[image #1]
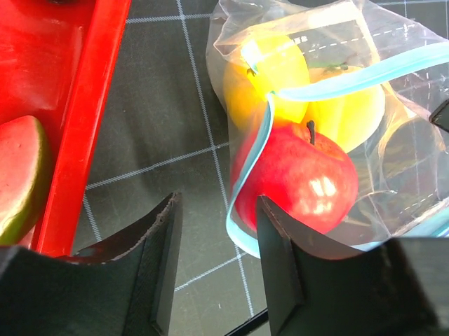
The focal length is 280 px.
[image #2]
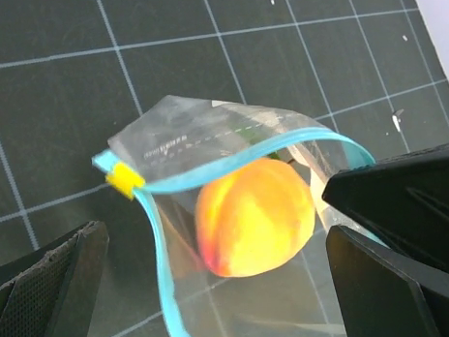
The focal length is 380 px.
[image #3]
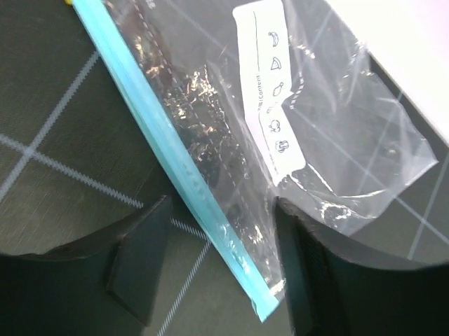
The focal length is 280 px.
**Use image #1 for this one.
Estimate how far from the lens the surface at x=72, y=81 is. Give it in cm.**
18.1 cm

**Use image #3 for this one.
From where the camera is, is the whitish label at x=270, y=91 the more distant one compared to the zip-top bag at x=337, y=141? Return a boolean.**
false

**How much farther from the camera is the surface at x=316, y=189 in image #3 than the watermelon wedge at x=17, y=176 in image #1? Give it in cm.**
6.0 cm

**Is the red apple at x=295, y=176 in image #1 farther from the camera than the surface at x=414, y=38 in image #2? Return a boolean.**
false

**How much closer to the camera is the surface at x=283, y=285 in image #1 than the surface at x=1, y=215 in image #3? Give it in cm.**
3.9 cm

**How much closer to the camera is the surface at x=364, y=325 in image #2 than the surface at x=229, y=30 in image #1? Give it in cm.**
12.4 cm

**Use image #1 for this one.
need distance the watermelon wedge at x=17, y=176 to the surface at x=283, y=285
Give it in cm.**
15.0 cm

